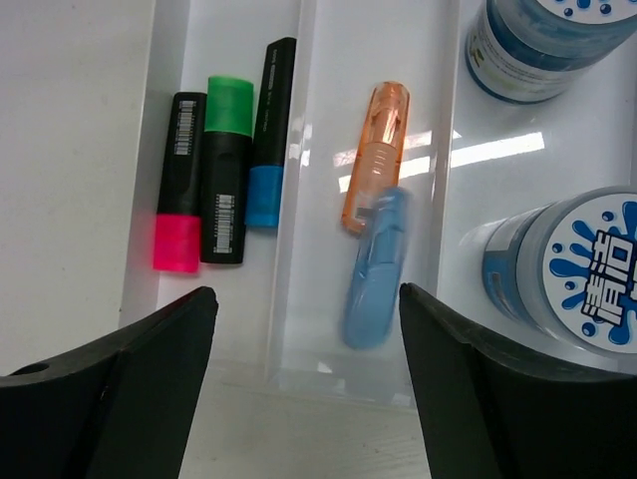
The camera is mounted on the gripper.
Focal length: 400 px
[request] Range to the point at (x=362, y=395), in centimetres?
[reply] 22.3 centimetres.
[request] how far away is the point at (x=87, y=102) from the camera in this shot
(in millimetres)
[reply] 255 millimetres.
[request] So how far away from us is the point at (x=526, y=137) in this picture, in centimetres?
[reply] 21.8 centimetres.
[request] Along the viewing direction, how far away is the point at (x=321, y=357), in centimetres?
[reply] 22.4 centimetres.
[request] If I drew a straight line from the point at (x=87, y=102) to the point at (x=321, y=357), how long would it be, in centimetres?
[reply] 22.0 centimetres.
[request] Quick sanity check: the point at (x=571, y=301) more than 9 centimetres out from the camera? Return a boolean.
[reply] True
